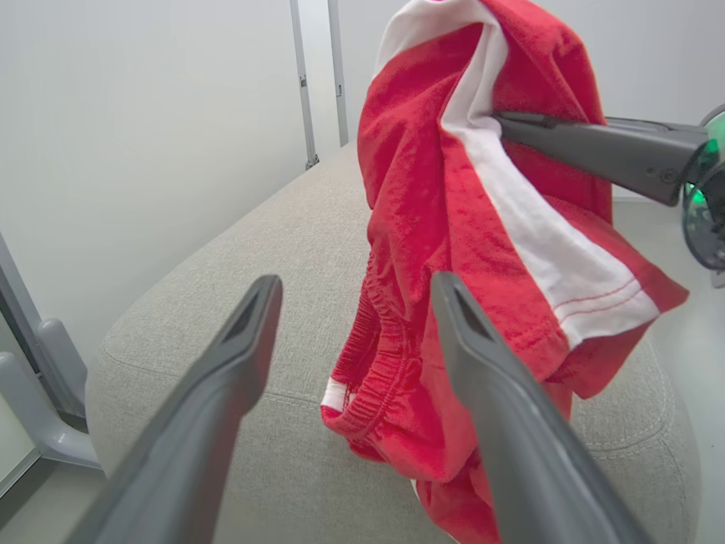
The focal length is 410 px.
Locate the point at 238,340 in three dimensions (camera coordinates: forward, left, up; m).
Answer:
(0.086, 0.026, -0.014)

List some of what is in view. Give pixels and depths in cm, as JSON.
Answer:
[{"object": "hanging shorts", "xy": [482, 201], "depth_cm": 16.1}]

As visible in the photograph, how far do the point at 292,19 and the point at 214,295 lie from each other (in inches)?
47.16

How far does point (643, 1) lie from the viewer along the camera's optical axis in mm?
916

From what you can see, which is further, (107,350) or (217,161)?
(217,161)

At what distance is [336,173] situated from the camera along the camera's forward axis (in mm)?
738

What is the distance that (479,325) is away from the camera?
3.21 inches

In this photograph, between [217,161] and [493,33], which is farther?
[217,161]

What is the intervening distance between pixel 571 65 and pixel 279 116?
47.96 inches

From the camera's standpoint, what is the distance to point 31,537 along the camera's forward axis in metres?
0.567

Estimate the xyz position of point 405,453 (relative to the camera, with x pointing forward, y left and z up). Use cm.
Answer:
(20.0, -2.1, -8.8)

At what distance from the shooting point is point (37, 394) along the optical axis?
60.6 centimetres

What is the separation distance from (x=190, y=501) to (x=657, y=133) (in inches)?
6.89

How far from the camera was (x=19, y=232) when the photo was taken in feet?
1.845

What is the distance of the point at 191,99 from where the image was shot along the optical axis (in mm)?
871

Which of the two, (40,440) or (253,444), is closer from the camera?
(253,444)

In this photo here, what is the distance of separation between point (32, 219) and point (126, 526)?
0.699m

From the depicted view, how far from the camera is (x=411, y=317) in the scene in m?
0.198
